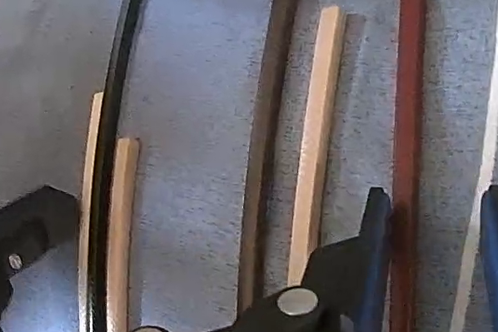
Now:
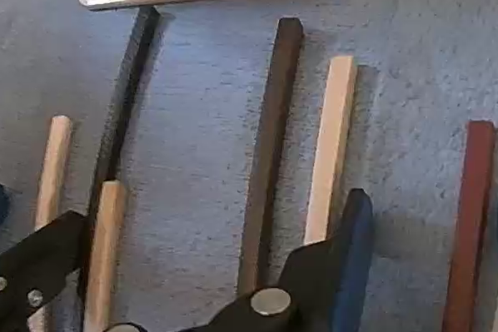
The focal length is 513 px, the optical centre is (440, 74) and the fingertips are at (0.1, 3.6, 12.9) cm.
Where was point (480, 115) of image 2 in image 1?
[454, 50]
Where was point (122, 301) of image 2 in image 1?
[140, 244]
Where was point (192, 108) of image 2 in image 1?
[204, 64]
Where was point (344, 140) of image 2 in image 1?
[333, 82]
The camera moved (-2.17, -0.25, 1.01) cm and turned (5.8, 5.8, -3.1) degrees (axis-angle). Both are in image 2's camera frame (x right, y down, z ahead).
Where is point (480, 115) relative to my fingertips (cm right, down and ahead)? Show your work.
In image 1: (454, 50)
Lens distortion: small
Corrected for the turn = (454, 50) rotated by (-5.8, -5.8, 3.1) degrees = (402, 101)
Parallax in x = 402 - 480 = -78 px
Pixels from centre = 402 - 440 = -38 px
Depth = (focal length × move right - pixels from centre × move ahead) / parallax = (513 × (-2.17) - (-38) × 1.01) / (-78) = (-1113.21 - (-38.38)) / (-78) = -1074.83 / (-78) = 13.8 cm
Right of the camera = (x - centre x) × depth / focal length = (480 - 440) × 13.8 / 513 = 1.1 cm
Down from the camera = (y - centre y) × depth / focal length = (115 - 74) × 13.8 / 513 = 1.1 cm
From the fingertips = (right, down, depth) - fingertips = (1.1, 1.1, 13.8) - (0.1, 3.6, 12.9) = (1.0, -2.5, 0.9) cm
Between the fingers? no
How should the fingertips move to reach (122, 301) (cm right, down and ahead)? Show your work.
In image 1: (140, 244)
Lens distortion: too large to triangulate
Estimated depth ≈ 12.2 cm
Right of the camera ≈ -9.6 cm
Down from the camera ≈ 6.9 cm
From the fingertips = (right, down, depth) - fingertips = (-9.6, 6.9, 12.2) - (0.1, 3.6, 12.9) = (-9.7, 3.3, -0.7) cm
Between the fingers? no
